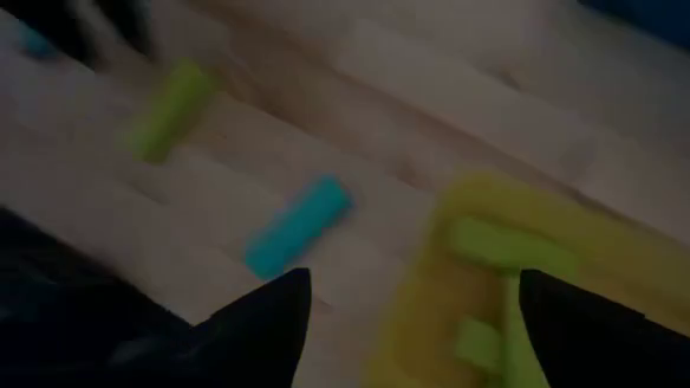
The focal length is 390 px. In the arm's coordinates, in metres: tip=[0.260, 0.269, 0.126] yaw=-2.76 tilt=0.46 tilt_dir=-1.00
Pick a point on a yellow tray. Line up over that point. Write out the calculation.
Yellow tray: pixel (390, 343)
Spot straight below the gripper: (419, 263)
Offset right in the picture ≈ -0.018 m
Offset up in the picture ≈ -0.049 m
Picture right, in the arm's axes = (cos(yaw), sin(yaw)) = (cos(-2.76), sin(-2.76)) = (-0.928, -0.372)
Picture up, in the arm's axes = (-sin(yaw), cos(yaw)) = (0.372, -0.928)
Move = offset right * picture right + offset up * picture up = -0.018 * (-0.928, -0.372) + (-0.049) * (0.372, -0.928) = (-0.002, 0.052) m
Target = tip + move = (0.260, 0.269) + (-0.002, 0.052) = (0.258, 0.321) m
Length of the move = sqrt((-0.002)^2 + 0.052^2) = 0.052 m
Already lined up (within 0.02 m)? 0.052 >= 0.02, so no
